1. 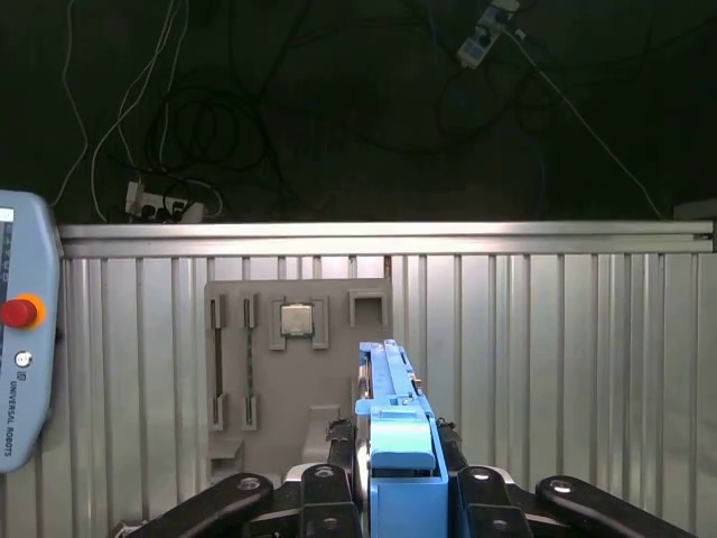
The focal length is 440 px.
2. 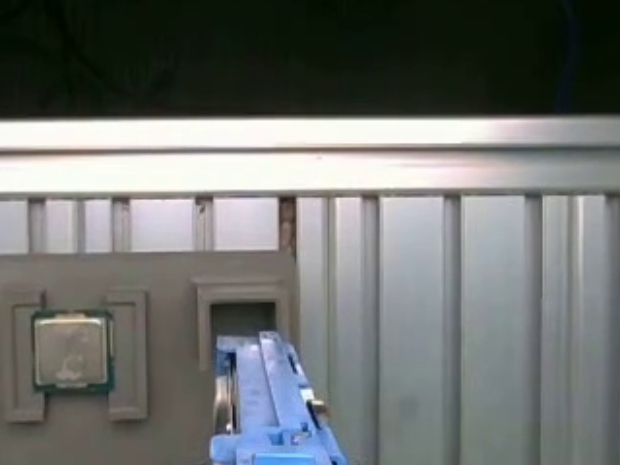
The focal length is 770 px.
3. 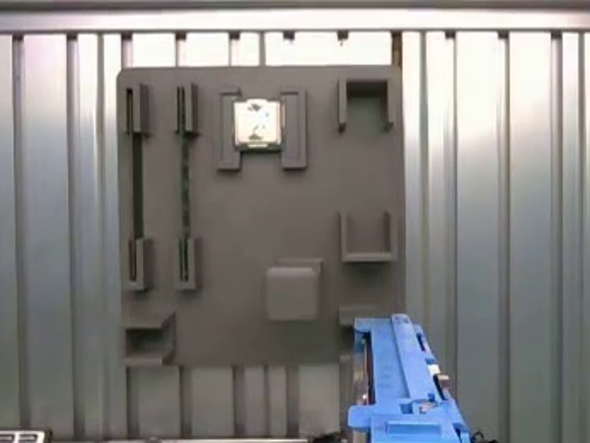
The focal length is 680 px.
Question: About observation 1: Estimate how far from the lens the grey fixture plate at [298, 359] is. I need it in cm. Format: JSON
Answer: {"result_cm": 48.9}

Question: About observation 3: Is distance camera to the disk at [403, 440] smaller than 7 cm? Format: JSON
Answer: {"result": false}

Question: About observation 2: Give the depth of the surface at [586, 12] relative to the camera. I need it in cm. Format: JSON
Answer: {"result_cm": 126.8}

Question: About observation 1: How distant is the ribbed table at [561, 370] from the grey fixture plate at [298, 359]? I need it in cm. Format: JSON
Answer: {"result_cm": 30.2}

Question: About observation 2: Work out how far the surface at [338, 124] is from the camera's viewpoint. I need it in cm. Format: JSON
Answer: {"result_cm": 37.0}

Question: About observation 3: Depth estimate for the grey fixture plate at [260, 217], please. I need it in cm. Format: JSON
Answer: {"result_cm": 49.1}

